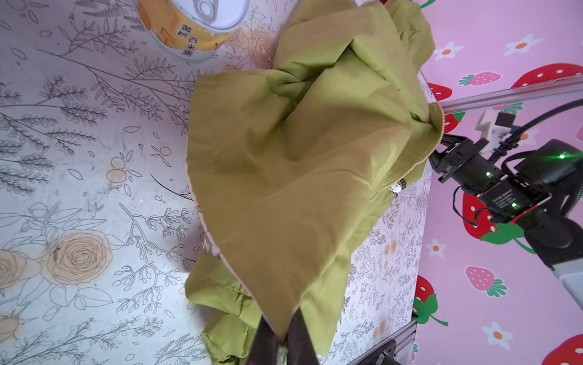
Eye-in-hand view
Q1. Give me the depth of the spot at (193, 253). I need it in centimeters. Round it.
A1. Approx. 22 cm

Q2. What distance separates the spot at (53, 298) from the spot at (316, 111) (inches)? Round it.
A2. Approx. 11 in

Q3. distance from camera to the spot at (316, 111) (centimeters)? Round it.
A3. Approx. 23 cm

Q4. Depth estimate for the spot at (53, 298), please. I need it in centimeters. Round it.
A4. Approx. 15 cm

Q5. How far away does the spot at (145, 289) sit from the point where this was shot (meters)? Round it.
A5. Approx. 0.19 m

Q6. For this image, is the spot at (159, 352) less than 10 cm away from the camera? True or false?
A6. False

